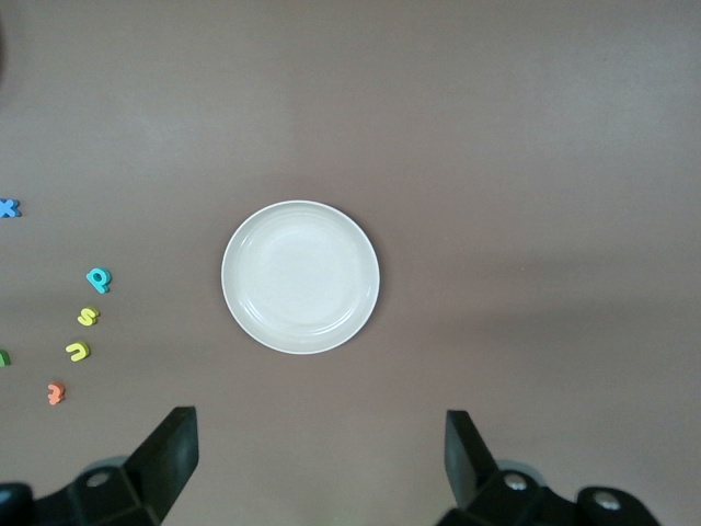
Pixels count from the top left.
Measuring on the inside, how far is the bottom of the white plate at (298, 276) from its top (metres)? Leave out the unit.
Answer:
0.016
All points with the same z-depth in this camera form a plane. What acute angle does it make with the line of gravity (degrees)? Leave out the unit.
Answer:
78
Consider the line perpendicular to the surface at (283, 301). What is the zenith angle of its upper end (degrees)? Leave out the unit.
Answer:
2
